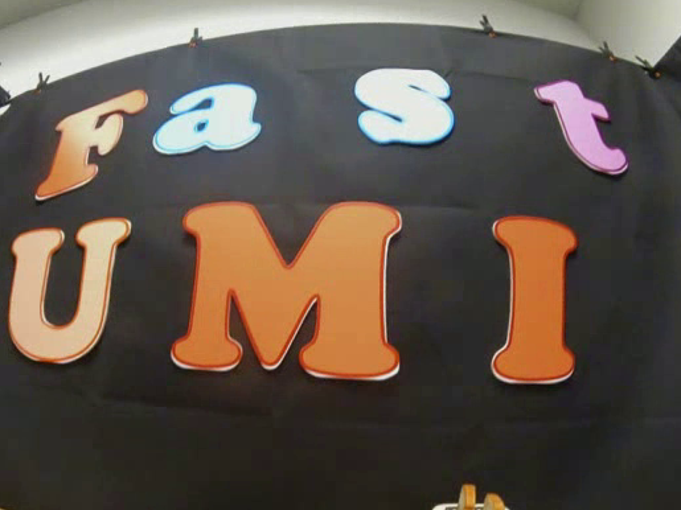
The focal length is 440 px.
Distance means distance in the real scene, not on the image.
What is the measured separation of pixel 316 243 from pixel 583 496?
0.639 m

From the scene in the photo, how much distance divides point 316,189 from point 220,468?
0.532 m

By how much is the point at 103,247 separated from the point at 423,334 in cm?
56.0

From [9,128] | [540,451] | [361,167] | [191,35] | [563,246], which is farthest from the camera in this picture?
[191,35]

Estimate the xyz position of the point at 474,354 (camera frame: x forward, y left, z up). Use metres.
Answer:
(0.584, -0.201, -0.155)

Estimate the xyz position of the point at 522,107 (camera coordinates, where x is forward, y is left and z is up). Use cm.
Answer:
(75.3, -37.7, 35.3)

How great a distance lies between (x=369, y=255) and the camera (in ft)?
2.106

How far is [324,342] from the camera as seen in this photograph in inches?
23.60

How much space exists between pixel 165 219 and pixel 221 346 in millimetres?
273

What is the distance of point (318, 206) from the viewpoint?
68.0 cm

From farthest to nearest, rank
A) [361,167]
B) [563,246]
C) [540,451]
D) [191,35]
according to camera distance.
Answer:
[191,35]
[361,167]
[563,246]
[540,451]

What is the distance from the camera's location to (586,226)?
0.643m

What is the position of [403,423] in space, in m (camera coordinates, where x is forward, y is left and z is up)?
(0.561, -0.101, -0.269)

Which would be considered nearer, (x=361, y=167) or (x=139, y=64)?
(x=361, y=167)

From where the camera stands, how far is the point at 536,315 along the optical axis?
590 mm

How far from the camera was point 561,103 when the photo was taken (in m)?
0.754

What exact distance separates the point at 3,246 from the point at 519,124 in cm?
107.1

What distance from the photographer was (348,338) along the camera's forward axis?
601 mm

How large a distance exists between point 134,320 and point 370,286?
384 millimetres

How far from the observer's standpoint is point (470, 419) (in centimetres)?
55.6

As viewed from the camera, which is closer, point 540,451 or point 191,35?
point 540,451

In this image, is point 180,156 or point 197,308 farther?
point 180,156

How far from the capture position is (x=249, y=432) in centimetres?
56.3
